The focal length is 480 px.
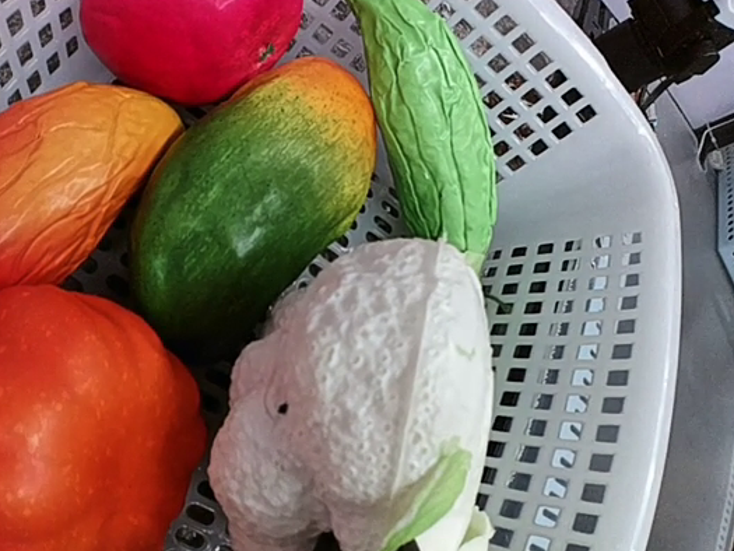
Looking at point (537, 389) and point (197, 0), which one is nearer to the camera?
point (197, 0)

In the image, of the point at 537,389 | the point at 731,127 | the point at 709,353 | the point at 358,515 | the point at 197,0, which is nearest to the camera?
the point at 358,515

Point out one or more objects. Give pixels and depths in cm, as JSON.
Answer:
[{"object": "green-orange mango", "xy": [249, 195], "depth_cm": 12.7}, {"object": "green bumpy gourd", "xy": [431, 111], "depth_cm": 15.9}, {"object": "white cauliflower", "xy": [368, 390], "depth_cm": 7.8}]

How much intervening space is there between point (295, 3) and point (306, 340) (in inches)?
4.78

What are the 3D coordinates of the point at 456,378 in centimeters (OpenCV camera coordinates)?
(1.5, 1.7, 8.0)

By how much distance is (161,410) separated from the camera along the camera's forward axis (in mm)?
99

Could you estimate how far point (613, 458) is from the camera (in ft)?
0.441

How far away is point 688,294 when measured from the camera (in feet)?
1.365

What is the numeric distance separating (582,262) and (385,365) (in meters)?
0.144

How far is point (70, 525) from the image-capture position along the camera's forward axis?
7.0 cm

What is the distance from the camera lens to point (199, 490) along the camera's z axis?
147 mm

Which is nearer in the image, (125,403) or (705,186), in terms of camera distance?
(125,403)

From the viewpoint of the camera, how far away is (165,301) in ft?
0.390

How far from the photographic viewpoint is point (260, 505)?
85 millimetres

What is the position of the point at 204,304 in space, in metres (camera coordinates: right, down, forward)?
(-0.043, 0.007, 0.122)

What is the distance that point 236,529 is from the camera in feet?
0.301

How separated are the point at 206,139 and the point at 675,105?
0.676 meters

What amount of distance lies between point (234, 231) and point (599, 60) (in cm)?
15.7
